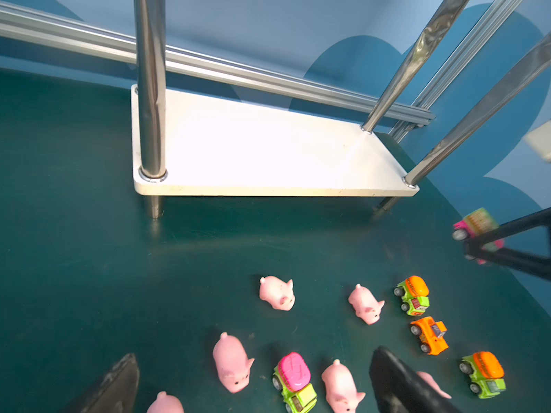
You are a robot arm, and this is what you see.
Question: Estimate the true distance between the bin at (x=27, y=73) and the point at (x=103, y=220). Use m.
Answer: No bin in view

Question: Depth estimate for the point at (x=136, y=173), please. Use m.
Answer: Approx. 0.239 m

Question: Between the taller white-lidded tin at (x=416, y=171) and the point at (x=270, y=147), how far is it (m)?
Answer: Taller white-lidded tin not found

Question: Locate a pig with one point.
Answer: (x=232, y=363)

